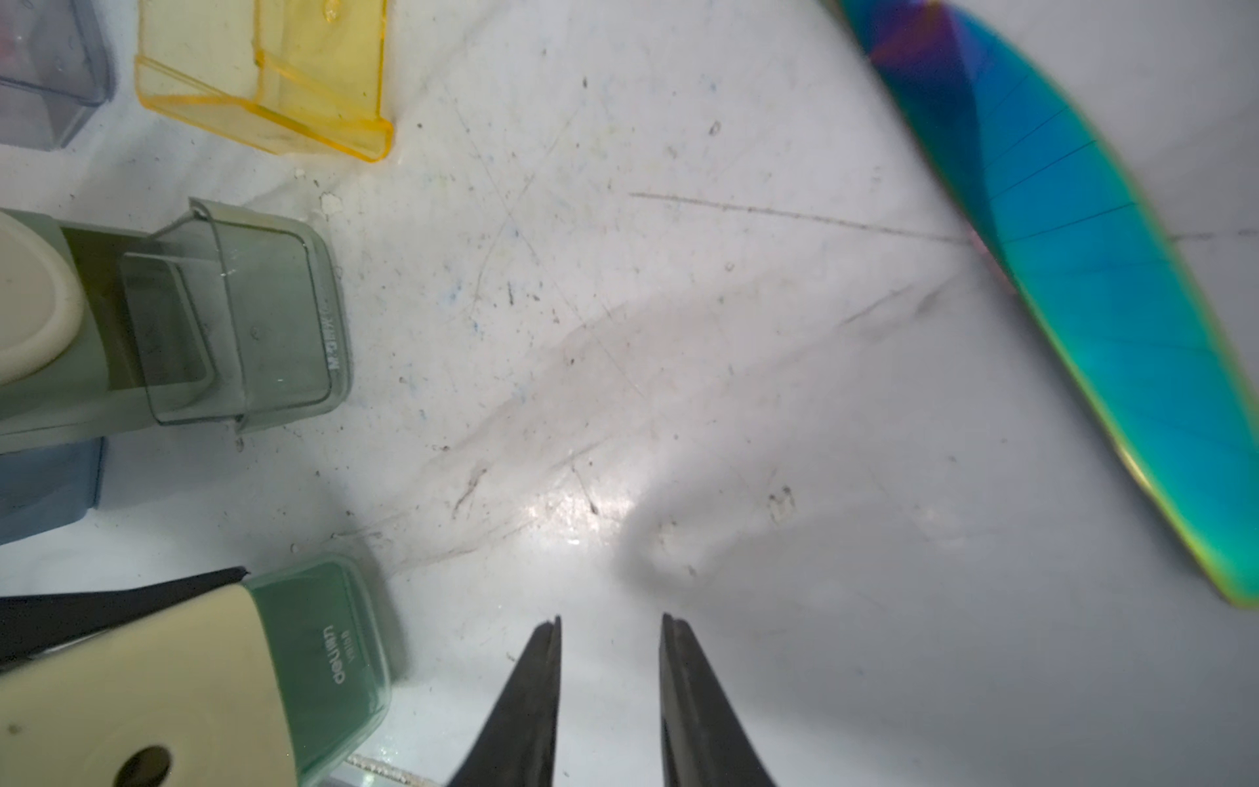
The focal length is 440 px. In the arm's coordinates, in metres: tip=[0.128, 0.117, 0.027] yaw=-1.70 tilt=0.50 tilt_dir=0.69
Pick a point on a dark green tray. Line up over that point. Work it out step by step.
Dark green tray: pixel (320, 648)
Where the gripper would land: (643, 595)
Gap right in the image ≈ -0.093 m
Gap up in the image ≈ -0.025 m
Image right, in the arm's axes = (cos(yaw), sin(yaw)) = (cos(-1.70), sin(-1.70)) = (-0.129, -0.992)
Image up, in the arm's axes = (-sin(yaw), cos(yaw)) = (0.992, -0.129)
Move = gap right × image right + gap up × image up = -0.093 × (-0.129, -0.992) + (-0.025) × (0.992, -0.129) = (-0.013, 0.095) m
Target = tip + move = (0.128, 0.117) + (-0.013, 0.095) = (0.115, 0.212) m
Distance to move = √((-0.013)² + 0.095²) = 0.096 m
Lined up already (within 0.02 m)? 0.096 ≥ 0.02, so no
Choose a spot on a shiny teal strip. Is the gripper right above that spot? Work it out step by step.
Shiny teal strip: pixel (1090, 273)
Where the gripper would land: (643, 595)
Gap right in the image ≈ 0.076 m
Gap up in the image ≈ 0.072 m
Image right, in the arm's axes = (cos(yaw), sin(yaw)) = (cos(-1.70), sin(-1.70)) = (-0.129, -0.992)
Image up, in the arm's axes = (-sin(yaw), cos(yaw)) = (0.992, -0.129)
Move = gap right × image right + gap up × image up = 0.076 × (-0.129, -0.992) + 0.072 × (0.992, -0.129) = (0.062, -0.085) m
Target = tip + move = (0.128, 0.117) + (0.062, -0.085) = (0.190, 0.032) m
Distance to move = √(0.062² + (-0.085)²) = 0.105 m
Lined up (within 0.02 m)? 0.105 ≥ 0.02, so no
